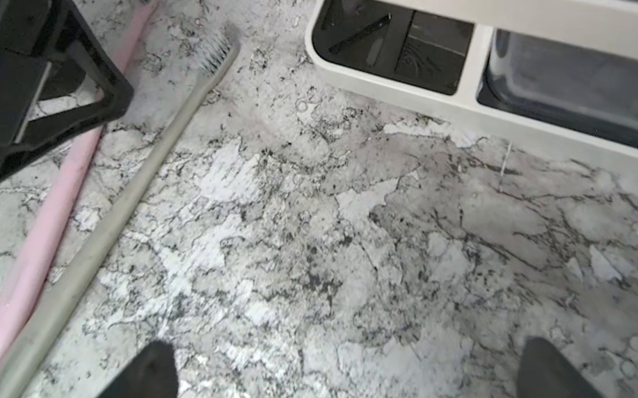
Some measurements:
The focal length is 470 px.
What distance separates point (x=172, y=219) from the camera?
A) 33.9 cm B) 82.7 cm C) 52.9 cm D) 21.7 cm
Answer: D
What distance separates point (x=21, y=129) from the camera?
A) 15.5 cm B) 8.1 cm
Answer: A
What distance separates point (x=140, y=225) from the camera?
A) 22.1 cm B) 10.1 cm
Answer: A
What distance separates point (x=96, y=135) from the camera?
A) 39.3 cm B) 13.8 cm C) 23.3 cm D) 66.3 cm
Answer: C
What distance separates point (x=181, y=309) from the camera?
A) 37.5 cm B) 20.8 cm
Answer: B
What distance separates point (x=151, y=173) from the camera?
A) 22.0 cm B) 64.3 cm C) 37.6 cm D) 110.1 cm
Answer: A
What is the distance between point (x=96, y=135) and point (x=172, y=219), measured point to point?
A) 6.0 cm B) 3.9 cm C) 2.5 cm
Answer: A
